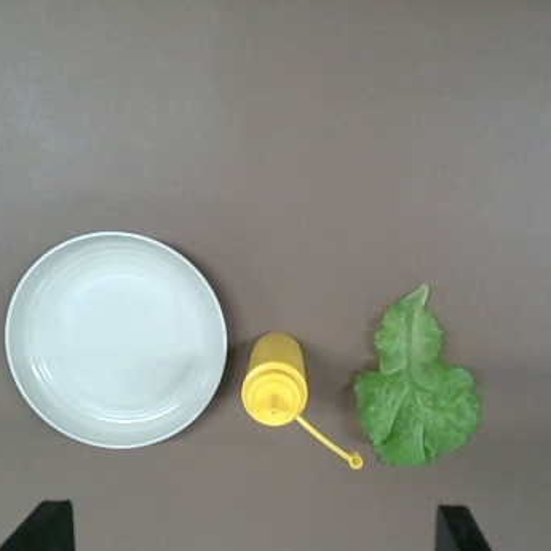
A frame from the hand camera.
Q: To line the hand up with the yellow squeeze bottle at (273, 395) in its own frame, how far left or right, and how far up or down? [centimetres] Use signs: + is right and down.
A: (-0.6, 4.2)
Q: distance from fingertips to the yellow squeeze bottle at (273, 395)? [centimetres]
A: 27.3
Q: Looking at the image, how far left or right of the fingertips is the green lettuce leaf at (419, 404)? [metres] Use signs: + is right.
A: 0.126
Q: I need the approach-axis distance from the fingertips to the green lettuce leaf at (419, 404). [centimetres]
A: 40.9
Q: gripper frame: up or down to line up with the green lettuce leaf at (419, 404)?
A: down
